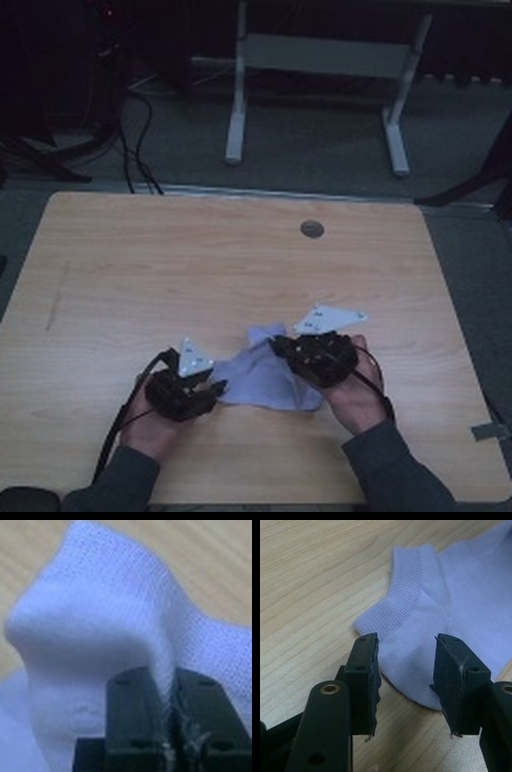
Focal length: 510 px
Q: How far back from the lens is the sock at column 106, row 630? Tell me briefly.
A: Around 0.095 metres.
Q: Estimate how far from the lens the spot at pixel column 232, row 693 is. Tell me briefly.
A: 0.104 metres.
Q: Looking at this photo, what's the depth of the spot at pixel column 8, row 726? Tell me briefly.
A: 0.199 metres or so.
Q: How far is it from the sock at column 106, row 630 over to the spot at pixel column 120, row 577? Tell me briefly.
A: Roughly 0.011 metres in a straight line.
Q: Need to know the nearer one: the spot at pixel column 61, row 579 or the spot at pixel column 24, row 586. Tell me briefly.
A: The spot at pixel column 61, row 579.
Q: what depth is the spot at pixel column 120, row 577 at
Tell me briefly.
A: 0.098 metres from the camera.
Q: quick q: the spot at pixel column 73, row 600 under 0.05 metres from the cam?
A: No
